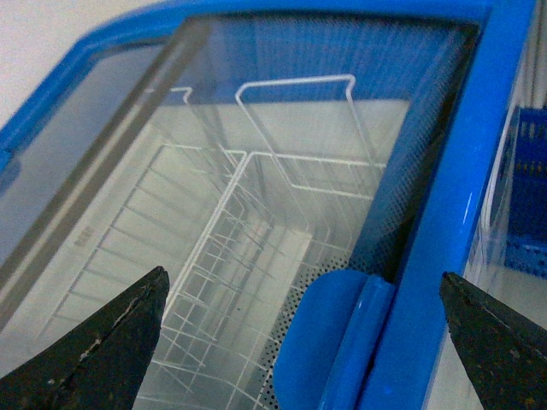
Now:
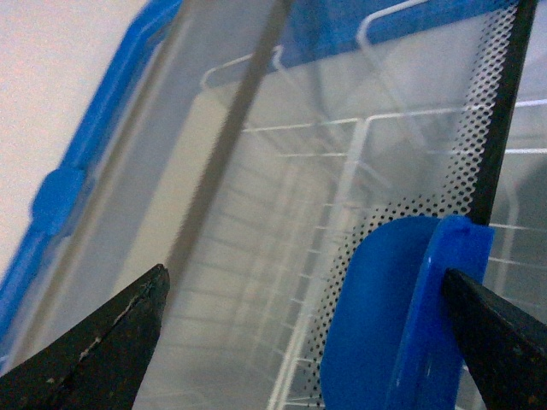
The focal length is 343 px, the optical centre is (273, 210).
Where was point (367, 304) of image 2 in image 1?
moved
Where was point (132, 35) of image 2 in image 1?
[76, 49]
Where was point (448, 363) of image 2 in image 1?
on the gripper
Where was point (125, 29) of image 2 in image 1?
[70, 42]
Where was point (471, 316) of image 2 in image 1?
on the gripper
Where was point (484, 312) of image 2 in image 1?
on the gripper
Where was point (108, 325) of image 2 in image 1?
on the gripper
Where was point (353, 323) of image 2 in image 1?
moved
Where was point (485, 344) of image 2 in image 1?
on the gripper
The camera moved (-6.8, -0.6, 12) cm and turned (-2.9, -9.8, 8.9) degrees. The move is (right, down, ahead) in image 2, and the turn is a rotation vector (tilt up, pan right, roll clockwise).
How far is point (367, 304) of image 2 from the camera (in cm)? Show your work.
Match in image 1: it moved, so can't triangulate
Depth ≈ 11.3 cm
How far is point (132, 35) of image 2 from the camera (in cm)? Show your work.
Match in image 1: (76, 49)
Lens distortion: small
Without the rotation = (76, 49) rotated by (2.9, 9.8, -8.9) degrees = (123, 68)
Disparity in y = 68 − 35 = 33 px
Pixels from centre = 68 − 210 = -142 px
Depth = (focal length × move down − pixels from centre × move ahead) / disparity = (343 × (-0.6) − (-142) × 12) / 33 = (-205.8 − (-1704)) / 33 = 1498.2 / 33 = 45.4 cm
